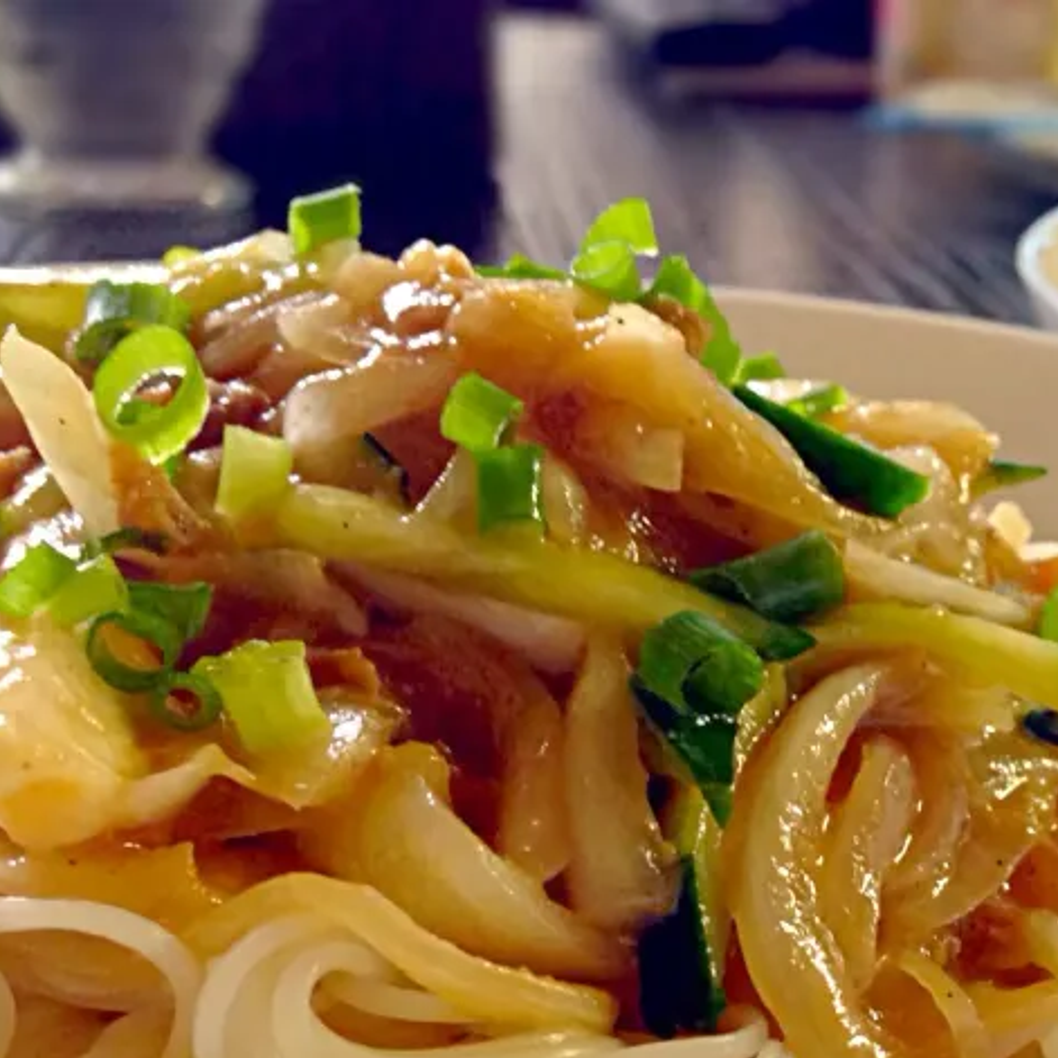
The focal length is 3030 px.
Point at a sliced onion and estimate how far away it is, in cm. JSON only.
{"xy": [61, 427], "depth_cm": 24.1}
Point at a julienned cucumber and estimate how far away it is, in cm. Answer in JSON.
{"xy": [1007, 666], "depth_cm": 25.8}
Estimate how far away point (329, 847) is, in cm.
23.7
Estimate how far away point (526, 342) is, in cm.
25.1
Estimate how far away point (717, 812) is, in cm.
24.3
